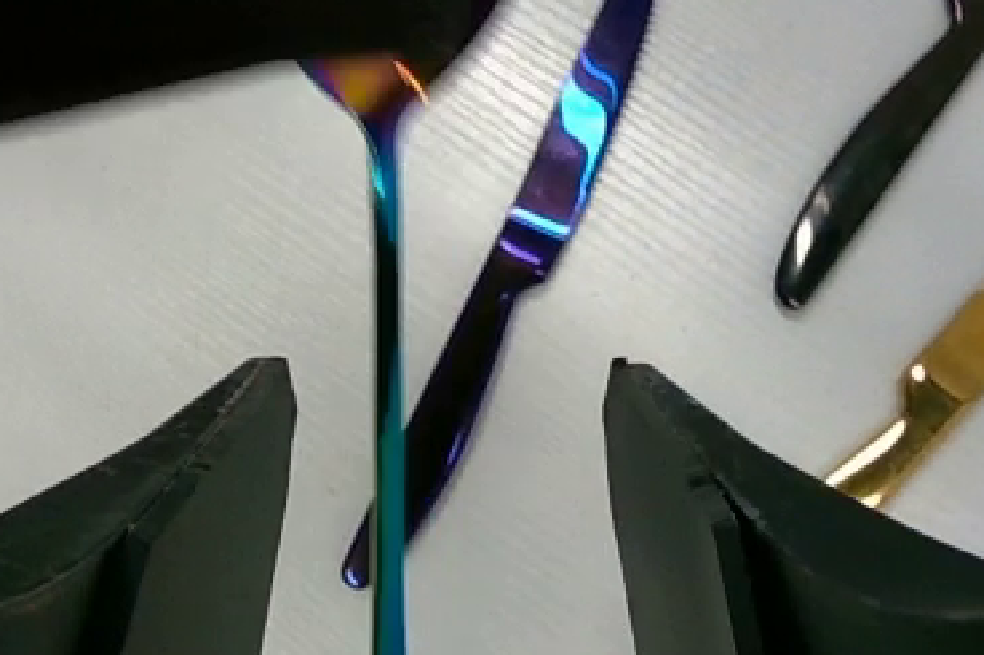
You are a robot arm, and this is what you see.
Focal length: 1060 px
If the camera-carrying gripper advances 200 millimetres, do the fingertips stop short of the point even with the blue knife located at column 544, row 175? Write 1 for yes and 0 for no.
0
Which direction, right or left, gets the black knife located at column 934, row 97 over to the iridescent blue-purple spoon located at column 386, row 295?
left
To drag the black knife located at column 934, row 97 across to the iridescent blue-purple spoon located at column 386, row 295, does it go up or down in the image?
down
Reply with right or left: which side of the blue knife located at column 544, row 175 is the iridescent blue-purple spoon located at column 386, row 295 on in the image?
left
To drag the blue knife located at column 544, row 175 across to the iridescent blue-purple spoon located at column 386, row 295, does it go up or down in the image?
down
